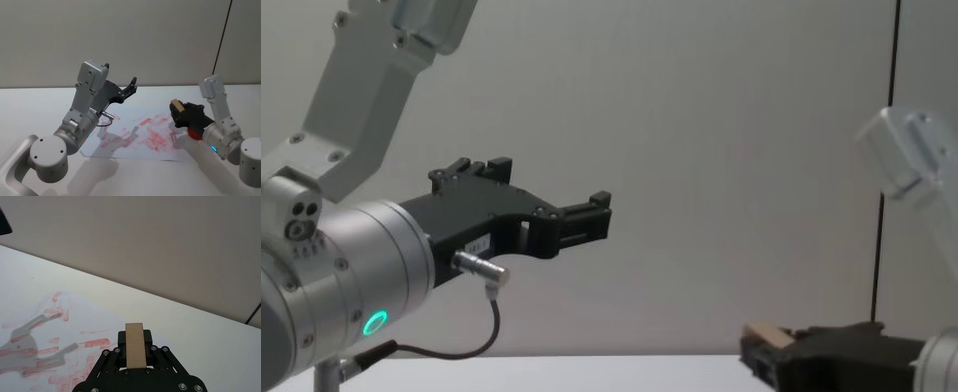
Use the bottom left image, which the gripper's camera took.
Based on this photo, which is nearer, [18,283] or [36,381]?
[36,381]

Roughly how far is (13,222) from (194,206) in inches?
19.61

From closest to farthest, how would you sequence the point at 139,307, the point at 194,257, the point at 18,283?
1. the point at 194,257
2. the point at 139,307
3. the point at 18,283

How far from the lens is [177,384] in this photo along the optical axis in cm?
10.3

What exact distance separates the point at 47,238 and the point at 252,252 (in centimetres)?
47.7

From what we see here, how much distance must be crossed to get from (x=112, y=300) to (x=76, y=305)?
79 millimetres

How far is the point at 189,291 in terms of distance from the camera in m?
0.343

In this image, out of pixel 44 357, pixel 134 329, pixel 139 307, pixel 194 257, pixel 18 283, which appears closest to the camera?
pixel 134 329

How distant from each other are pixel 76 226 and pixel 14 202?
0.192 metres

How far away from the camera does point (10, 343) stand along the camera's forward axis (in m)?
0.290

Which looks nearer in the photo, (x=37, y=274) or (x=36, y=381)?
(x=36, y=381)

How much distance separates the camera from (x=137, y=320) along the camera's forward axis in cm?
32.5

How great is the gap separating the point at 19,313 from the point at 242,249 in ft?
1.430

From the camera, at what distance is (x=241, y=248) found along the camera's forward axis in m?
0.254

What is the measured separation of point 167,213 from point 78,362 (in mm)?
293

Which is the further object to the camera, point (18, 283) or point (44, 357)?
point (18, 283)

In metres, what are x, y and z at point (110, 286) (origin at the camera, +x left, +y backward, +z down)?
(0.048, -0.394, -0.018)

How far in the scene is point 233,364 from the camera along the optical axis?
26.0 cm

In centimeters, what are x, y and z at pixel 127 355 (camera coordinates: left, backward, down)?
(0.2, -14.6, 5.6)

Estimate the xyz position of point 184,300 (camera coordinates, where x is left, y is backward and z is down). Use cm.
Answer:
(-12.3, -36.1, 1.4)

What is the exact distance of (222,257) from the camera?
0.274m

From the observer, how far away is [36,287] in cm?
38.8

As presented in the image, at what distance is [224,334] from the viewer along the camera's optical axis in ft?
0.984
